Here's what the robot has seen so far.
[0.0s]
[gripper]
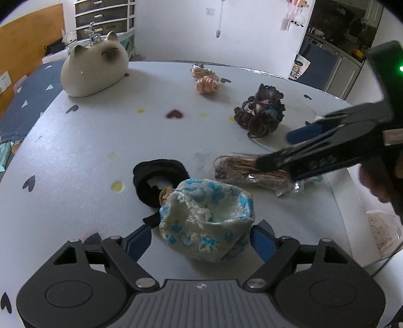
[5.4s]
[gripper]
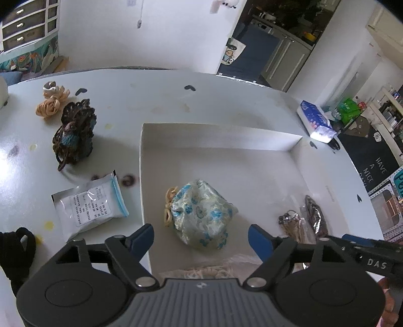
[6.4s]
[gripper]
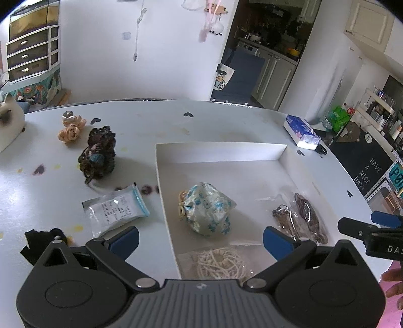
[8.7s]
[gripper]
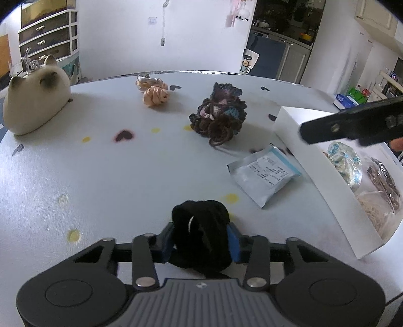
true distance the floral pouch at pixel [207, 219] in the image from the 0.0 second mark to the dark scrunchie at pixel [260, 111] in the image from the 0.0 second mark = 8 in
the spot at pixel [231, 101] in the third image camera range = 60 in
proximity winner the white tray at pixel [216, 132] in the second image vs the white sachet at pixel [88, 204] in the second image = the white sachet
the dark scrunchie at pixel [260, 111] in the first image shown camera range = 11 in
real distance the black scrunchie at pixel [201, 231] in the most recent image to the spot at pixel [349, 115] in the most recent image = 5 in
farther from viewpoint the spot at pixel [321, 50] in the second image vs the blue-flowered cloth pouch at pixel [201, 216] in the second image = the spot at pixel [321, 50] in the second image
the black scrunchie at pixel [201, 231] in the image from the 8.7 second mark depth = 6 in
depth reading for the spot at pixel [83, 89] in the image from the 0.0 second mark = 12 in
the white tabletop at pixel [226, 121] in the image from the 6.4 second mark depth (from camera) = 21 in
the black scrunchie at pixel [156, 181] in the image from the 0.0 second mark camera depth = 8 in
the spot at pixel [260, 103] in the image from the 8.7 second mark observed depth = 15 in
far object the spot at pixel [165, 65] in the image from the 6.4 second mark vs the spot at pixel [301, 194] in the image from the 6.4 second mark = the spot at pixel [165, 65] in the image from the 6.4 second mark
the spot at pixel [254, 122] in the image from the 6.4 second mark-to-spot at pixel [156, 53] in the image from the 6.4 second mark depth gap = 17 in
